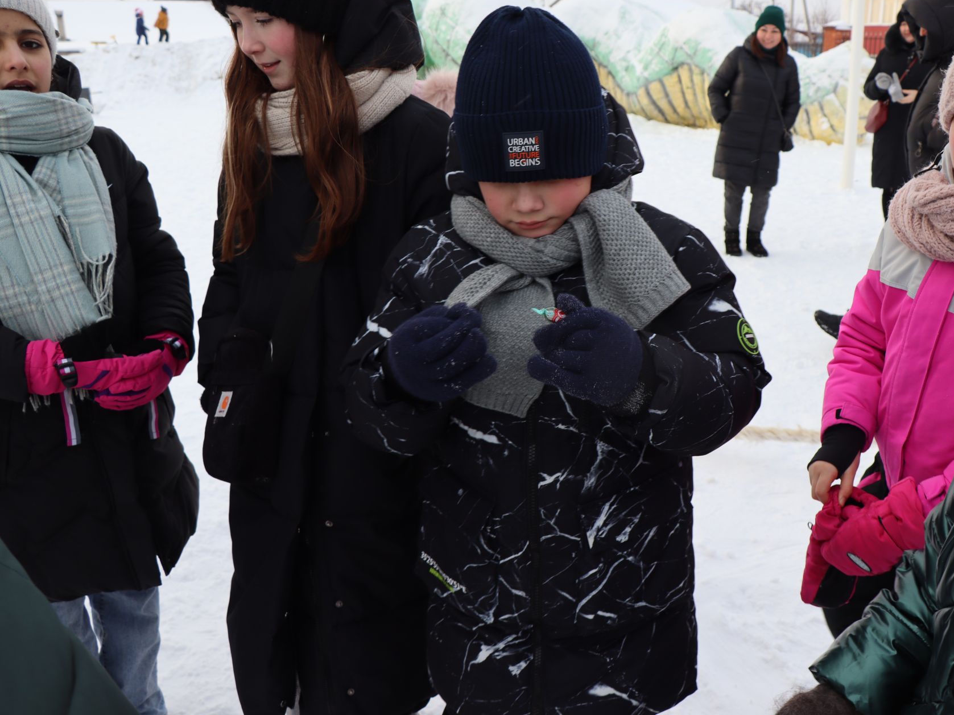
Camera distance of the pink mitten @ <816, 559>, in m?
2.156 m.
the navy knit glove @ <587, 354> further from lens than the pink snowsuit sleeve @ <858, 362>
No.
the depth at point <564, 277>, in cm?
200.7 cm.
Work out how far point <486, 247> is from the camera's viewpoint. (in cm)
199.1 cm.
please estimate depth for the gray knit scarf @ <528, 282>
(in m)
1.984 m.
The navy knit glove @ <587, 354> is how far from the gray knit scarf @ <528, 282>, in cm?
24.8 cm.
